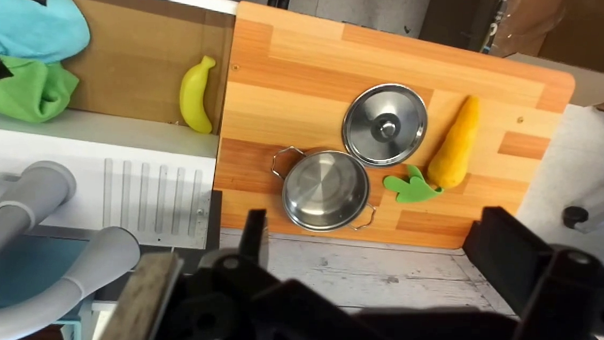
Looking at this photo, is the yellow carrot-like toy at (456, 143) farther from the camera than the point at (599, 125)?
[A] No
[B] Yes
A
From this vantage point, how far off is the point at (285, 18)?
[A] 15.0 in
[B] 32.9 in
A
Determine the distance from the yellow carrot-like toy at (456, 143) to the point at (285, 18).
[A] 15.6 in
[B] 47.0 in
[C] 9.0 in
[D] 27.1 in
C
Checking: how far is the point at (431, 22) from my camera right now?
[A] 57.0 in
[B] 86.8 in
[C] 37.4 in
C
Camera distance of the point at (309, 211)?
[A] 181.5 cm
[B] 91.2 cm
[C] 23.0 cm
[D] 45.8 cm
D
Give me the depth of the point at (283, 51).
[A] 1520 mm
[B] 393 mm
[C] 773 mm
B
